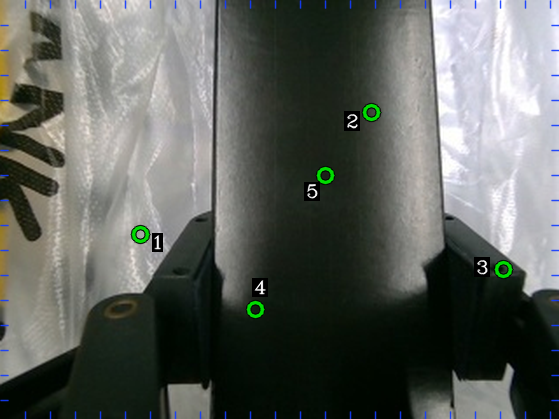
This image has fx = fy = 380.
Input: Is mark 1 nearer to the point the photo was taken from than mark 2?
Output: No.
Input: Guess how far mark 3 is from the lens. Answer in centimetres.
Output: Estimated at 6.8 cm.
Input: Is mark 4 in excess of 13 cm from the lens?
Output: No.
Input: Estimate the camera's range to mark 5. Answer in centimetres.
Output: I'd say 8.1 cm.
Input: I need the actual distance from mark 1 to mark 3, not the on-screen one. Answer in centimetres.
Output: 10.8 cm or so.
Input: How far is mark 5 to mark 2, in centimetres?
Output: approx 1.7 cm
